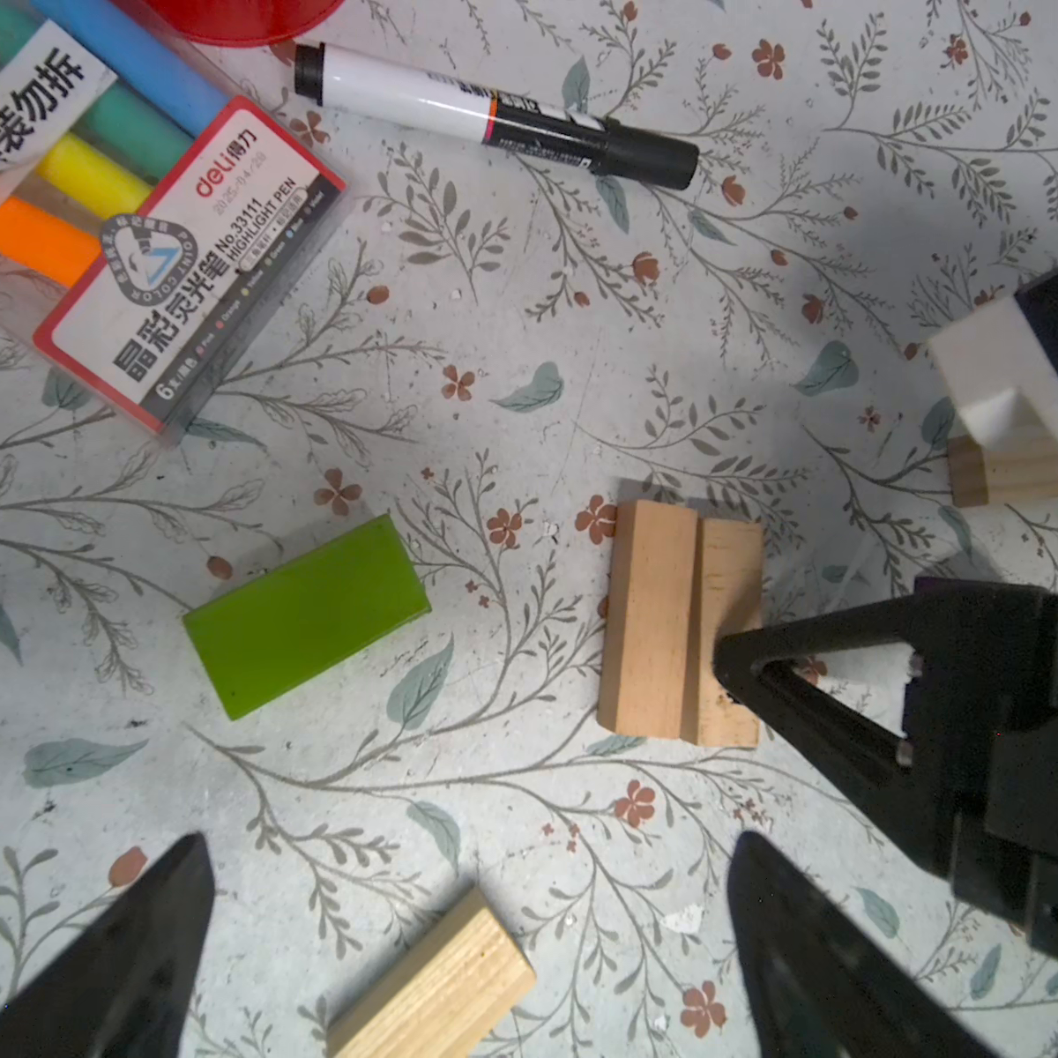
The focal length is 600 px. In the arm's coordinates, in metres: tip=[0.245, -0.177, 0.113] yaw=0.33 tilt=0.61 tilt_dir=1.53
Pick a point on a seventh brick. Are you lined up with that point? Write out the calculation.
Seventh brick: pixel (1009, 473)
Going straight down, the gripper lands at: (384, 730)
Offset right in the image ≈ 0.258 m
Offset up in the image ≈ 0.088 m
Image right, in the arm's axes = (cos(yaw), sin(yaw)) = (cos(0.33), sin(0.33)) = (0.946, 0.324)
Image up, in the arm's axes = (-sin(yaw), cos(yaw)) = (-0.324, 0.946)
Move = offset right × image right + offset up × image up = 0.258 × (0.946, 0.324) + 0.088 × (-0.324, 0.946) = (0.216, 0.167) m
Target = tip + move = (0.245, -0.177) + (0.216, 0.167) = (0.461, -0.010) m
Distance to move = √(0.216² + 0.167²) = 0.273 m
Lined up (within 0.02 m)? 0.273 ≥ 0.02, so no
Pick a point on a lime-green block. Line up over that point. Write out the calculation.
Lime-green block: pixel (304, 613)
Going straight down, the gripper lands at: (384, 730)
Offset right in the image ≈ -0.025 m
Offset up in the image ≈ 0.037 m
Image right, in the arm's axes = (cos(yaw), sin(yaw)) = (cos(0.33), sin(0.33)) = (0.946, 0.324)
Image up, in the arm's axes = (-sin(yaw), cos(yaw)) = (-0.324, 0.946)
Move = offset right × image right + offset up × image up = -0.025 × (0.946, 0.324) + 0.037 × (-0.324, 0.946) = (-0.036, 0.027) m
Target = tip + move = (0.245, -0.177) + (-0.036, 0.027) = (0.209, -0.150) m
Distance to move = √((-0.036)² + 0.027²) = 0.045 m
Lined up already (within 0.02 m)? 0.045 ≥ 0.02, so no
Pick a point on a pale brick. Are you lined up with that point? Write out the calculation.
Pale brick: pixel (433, 984)
Going straight down, the gripper lands at: (384, 730)
Offset right in the image ≈ 0.014 m
Offset up in the image ≈ -0.068 m
Image right, in the arm's axes = (cos(yaw), sin(yaw)) = (cos(0.33), sin(0.33)) = (0.946, 0.324)
Image up, in the arm's axes = (-sin(yaw), cos(yaw)) = (-0.324, 0.946)
Move = offset right × image right + offset up × image up = 0.014 × (0.946, 0.324) + (-0.068) × (-0.324, 0.946) = (0.035, -0.060) m
Target = tip + move = (0.245, -0.177) + (0.035, -0.060) = (0.280, -0.237) m
Distance to move = √(0.035² + (-0.060)²) = 0.069 m
Lined up (within 0.02 m)? 0.069 ≥ 0.02, so no
